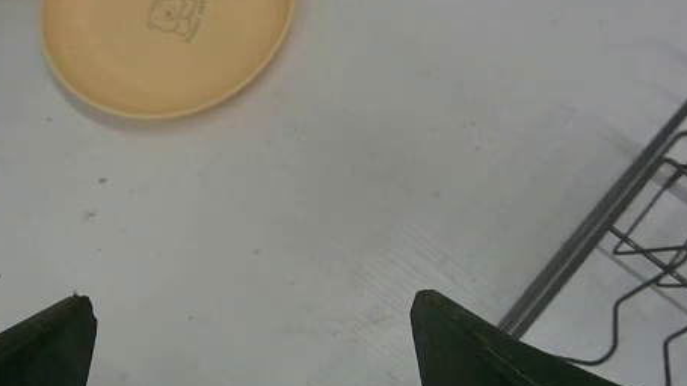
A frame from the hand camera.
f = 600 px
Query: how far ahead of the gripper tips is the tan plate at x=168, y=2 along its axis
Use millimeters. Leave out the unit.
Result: 358
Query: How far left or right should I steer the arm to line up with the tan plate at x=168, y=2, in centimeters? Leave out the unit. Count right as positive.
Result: -7.6
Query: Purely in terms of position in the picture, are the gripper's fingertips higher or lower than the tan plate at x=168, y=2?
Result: lower
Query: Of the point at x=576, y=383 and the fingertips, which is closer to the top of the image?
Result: the fingertips
